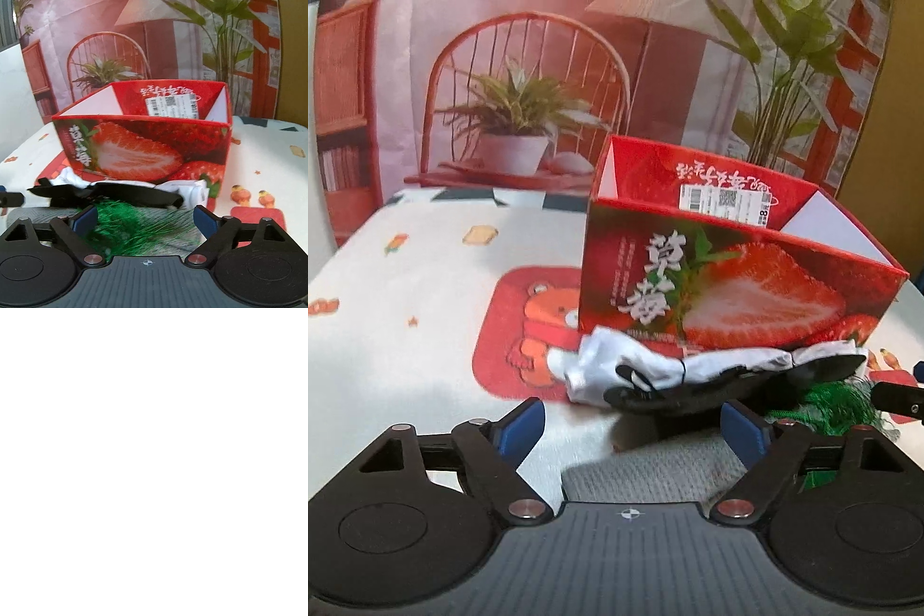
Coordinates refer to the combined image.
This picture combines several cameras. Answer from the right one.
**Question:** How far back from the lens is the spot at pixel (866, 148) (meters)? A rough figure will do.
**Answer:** 0.60 m.

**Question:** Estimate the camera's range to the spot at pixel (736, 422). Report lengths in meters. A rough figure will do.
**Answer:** 0.11 m.

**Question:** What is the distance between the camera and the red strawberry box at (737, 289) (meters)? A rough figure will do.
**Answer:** 0.27 m.

